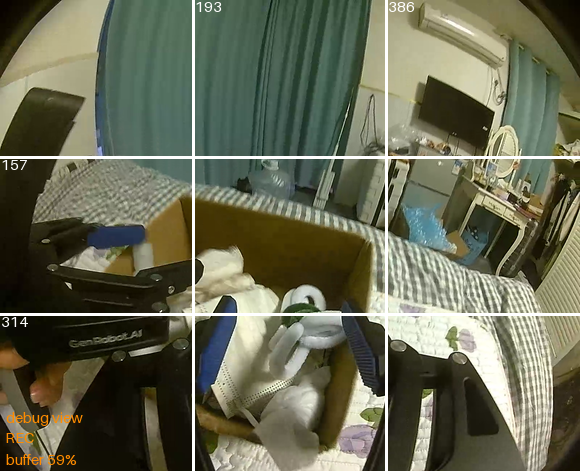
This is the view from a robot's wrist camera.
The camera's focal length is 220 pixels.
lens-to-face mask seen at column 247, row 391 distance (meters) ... 0.13
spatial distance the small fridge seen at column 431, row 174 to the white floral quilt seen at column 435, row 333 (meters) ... 1.57
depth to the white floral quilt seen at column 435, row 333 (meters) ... 0.25
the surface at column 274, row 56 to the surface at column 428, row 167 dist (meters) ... 1.67
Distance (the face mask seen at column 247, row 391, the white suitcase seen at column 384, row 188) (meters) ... 1.68
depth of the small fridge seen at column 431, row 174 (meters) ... 1.39
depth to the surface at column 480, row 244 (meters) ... 1.43
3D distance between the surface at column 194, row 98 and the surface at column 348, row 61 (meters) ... 1.37
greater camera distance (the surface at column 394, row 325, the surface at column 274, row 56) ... surface at column 274, row 56
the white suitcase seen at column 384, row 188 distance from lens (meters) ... 1.55
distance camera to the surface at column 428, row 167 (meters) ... 1.37
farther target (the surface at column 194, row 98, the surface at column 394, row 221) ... surface at column 394, row 221
